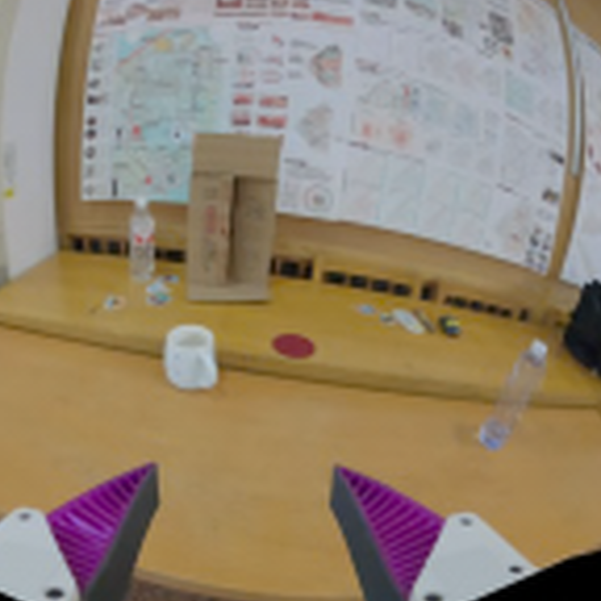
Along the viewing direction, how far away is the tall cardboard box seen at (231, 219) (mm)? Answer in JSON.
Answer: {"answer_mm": 932}
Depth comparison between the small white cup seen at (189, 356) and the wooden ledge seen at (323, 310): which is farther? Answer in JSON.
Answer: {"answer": "wooden ledge"}
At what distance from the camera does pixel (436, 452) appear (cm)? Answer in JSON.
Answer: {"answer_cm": 60.0}
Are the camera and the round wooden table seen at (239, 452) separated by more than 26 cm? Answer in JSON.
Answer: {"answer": true}
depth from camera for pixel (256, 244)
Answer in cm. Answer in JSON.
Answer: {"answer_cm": 96.2}
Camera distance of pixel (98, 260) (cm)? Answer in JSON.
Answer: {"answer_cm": 102.7}
